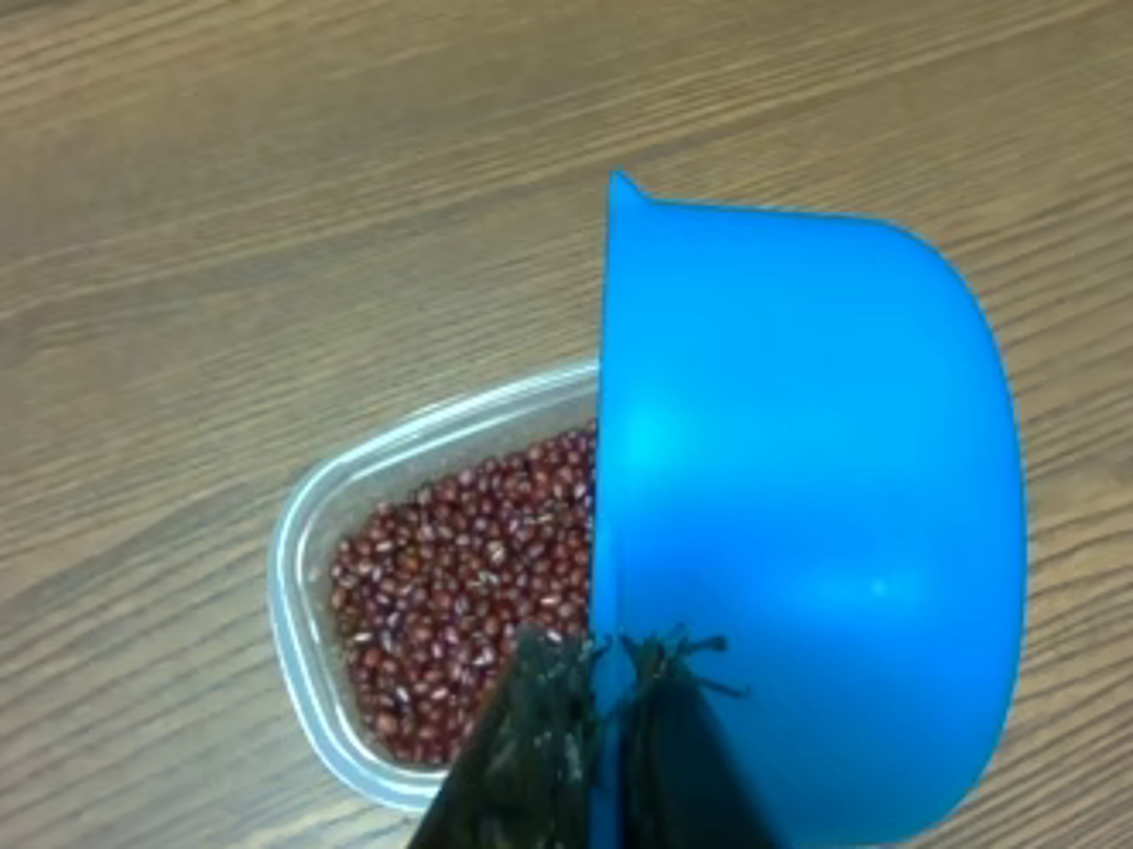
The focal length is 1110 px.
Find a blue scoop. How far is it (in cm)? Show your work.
Position in the image: (809, 426)
Opposite edges: (599, 508), (1023, 522)
Span in pixels = sqrt((1023 - 599)^2 + (522 - 508)^2) = 424 px
Physical span ≈ 3.7 cm
Depth = focal length * physical span / span in pixels = 1110 * 3.7 / 424 = 9.7 cm
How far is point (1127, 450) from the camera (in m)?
0.451
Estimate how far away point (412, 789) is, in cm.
31.4
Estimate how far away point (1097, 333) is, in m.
0.473
